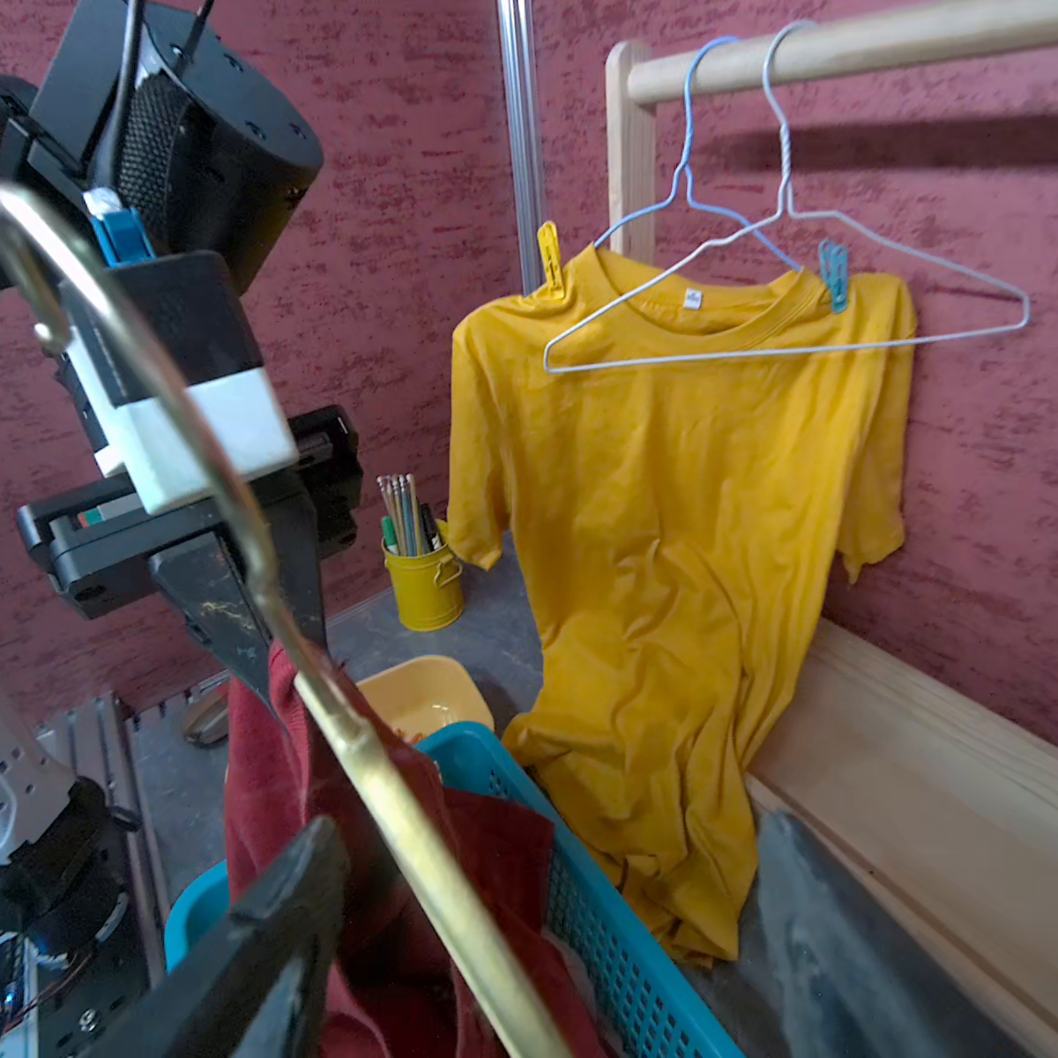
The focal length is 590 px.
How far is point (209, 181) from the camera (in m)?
0.191
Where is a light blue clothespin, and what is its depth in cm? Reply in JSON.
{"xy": [831, 255], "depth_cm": 49.1}
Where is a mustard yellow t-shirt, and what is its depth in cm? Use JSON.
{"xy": [679, 487], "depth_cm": 59.7}
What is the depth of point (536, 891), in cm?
43.1
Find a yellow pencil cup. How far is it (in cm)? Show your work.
Location: (426, 578)
Endpoints: (422, 555), (426, 631)
Apparent size = sqrt((426 - 422)**2 + (631 - 555)**2) = 76 px
Real size ~ 10.6 cm
Depth = focal length * real size / apparent size = 590 * 10.6 / 76 = 82.3 cm
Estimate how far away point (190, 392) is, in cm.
12.2
